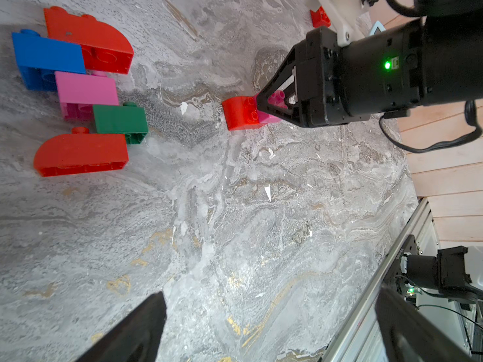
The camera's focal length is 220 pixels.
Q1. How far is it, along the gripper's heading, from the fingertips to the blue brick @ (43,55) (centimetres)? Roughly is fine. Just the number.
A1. 9

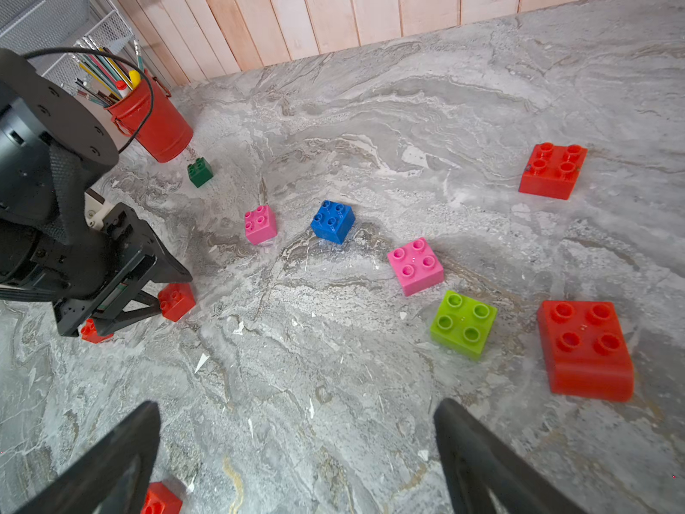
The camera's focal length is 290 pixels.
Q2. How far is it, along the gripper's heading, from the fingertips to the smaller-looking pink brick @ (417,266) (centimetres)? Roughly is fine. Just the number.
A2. 14

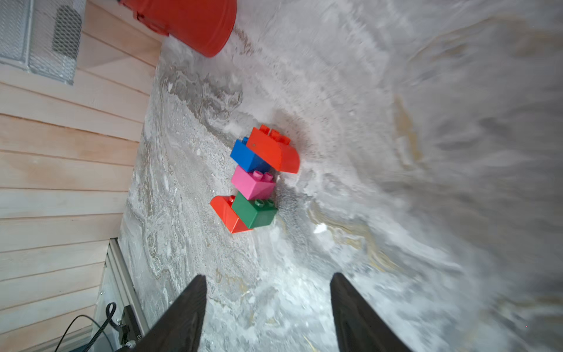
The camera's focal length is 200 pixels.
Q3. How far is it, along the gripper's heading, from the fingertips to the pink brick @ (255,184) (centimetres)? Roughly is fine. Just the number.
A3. 9

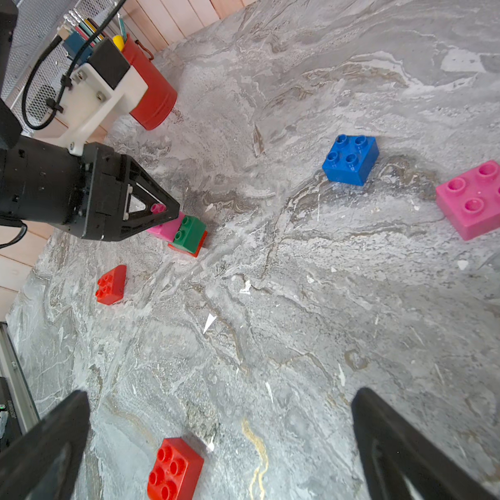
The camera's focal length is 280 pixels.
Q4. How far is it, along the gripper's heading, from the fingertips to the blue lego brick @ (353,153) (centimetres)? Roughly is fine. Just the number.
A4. 18

